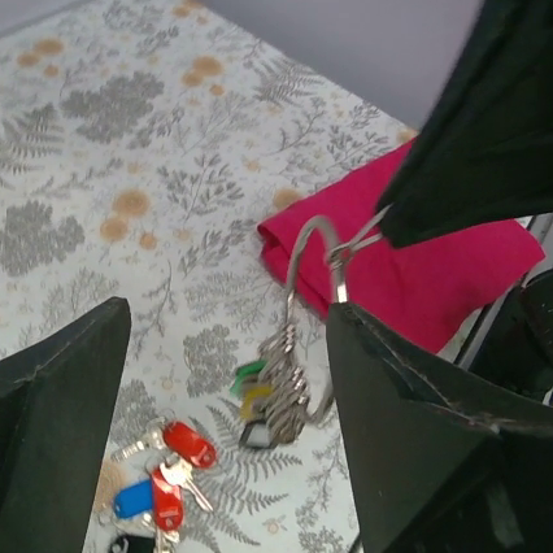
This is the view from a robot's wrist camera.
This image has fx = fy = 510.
So is the keys at pixel (x=164, y=482) left of the fingers, or right of them? Tell me briefly.
The keys at pixel (x=164, y=482)? left.
What's the depth to the keys at pixel (x=164, y=482)? Answer in inches. A rough figure will do. Tell me briefly.
Looks like 16 inches.
